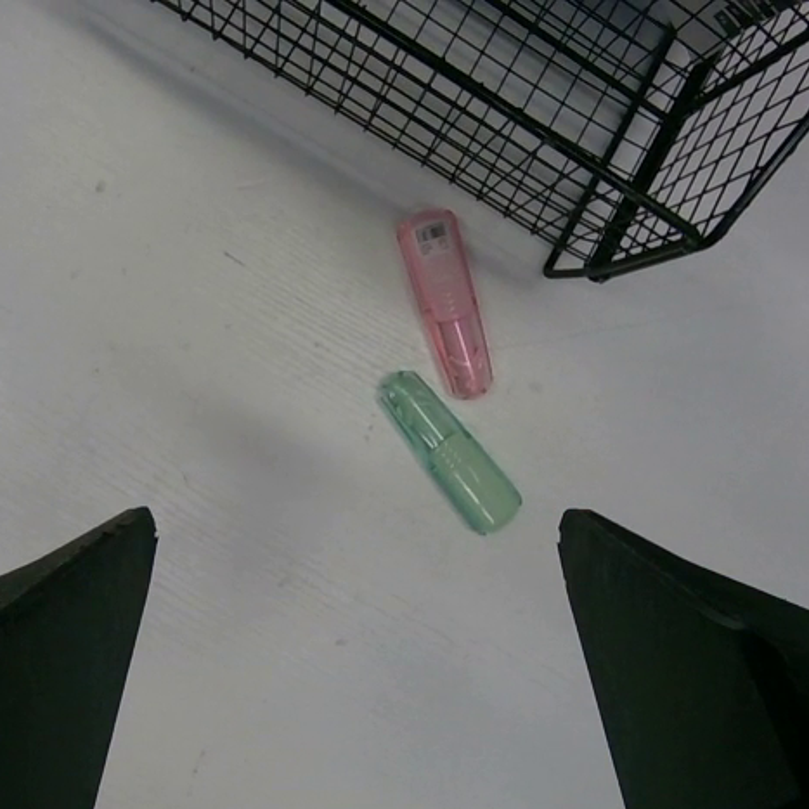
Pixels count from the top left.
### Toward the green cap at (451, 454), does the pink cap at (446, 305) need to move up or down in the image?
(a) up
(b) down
b

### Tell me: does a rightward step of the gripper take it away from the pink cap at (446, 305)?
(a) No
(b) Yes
a

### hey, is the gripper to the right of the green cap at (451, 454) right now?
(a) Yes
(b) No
b

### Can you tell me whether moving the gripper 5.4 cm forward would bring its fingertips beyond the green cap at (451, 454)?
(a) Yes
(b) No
b

